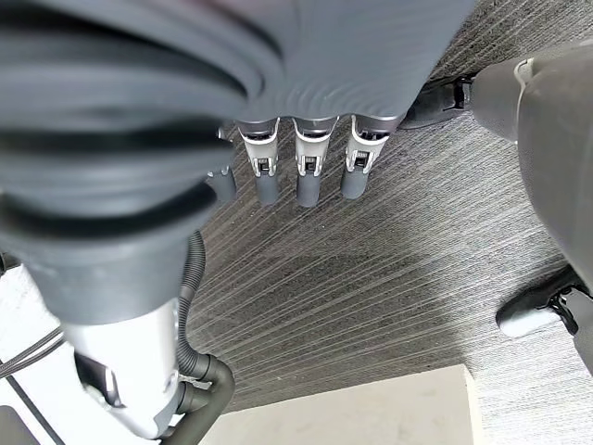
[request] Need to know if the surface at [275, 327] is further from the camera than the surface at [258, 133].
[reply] yep
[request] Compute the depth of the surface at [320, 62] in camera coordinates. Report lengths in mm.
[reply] 71 mm
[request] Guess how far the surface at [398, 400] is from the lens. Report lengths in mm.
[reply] 639 mm
